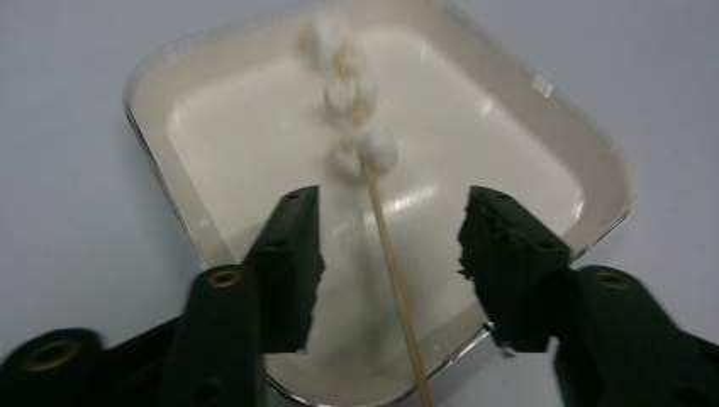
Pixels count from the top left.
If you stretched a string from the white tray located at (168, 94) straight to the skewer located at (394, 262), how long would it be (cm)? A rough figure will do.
~11 centimetres.
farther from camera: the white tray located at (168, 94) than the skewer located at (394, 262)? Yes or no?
Yes.
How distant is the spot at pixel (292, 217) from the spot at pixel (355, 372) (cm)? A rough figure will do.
~6 centimetres.
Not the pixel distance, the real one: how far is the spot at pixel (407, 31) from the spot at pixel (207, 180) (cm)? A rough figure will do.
~12 centimetres.
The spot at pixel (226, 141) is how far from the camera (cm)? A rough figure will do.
~14 centimetres.
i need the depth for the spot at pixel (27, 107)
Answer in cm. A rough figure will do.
~15 centimetres.
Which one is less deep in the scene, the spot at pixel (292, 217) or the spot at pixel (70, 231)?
The spot at pixel (292, 217).
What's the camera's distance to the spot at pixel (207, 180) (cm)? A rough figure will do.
~13 centimetres.
